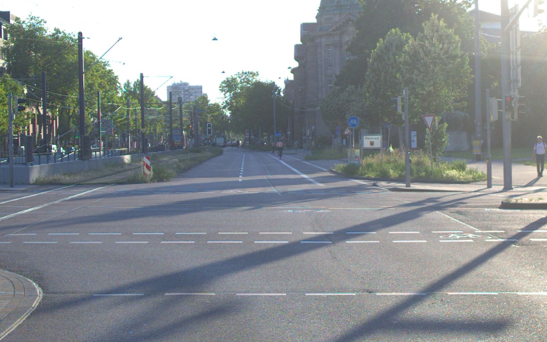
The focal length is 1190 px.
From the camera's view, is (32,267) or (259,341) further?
(32,267)

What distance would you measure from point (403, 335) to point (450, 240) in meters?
9.20

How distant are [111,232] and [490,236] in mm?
6297

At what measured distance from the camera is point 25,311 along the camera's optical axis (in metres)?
10.8

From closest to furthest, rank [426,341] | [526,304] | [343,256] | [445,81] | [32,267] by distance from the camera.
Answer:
[426,341], [526,304], [32,267], [343,256], [445,81]

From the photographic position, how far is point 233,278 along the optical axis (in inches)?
532

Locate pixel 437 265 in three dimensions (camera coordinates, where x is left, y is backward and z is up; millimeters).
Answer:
(-2017, -14767, -1164)

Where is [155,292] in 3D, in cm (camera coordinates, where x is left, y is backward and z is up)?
(120, -1218, -123)

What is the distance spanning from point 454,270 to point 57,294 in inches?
193

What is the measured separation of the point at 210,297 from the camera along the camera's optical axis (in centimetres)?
1184

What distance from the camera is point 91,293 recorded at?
12096mm

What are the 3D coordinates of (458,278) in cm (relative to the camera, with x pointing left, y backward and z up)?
(-209, -1351, -120)

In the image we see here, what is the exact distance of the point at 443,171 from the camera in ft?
170

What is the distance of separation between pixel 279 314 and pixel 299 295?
145 cm

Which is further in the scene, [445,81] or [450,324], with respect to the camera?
[445,81]

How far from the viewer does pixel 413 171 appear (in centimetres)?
5211

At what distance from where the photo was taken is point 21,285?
40.8 ft

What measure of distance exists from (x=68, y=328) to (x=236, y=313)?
1600 mm

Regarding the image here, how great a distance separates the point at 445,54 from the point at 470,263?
1605 inches

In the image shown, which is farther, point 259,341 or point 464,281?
point 464,281

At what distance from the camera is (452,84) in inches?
2171

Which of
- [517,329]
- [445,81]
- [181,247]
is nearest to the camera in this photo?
[517,329]

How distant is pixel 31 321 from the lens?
10.2 m
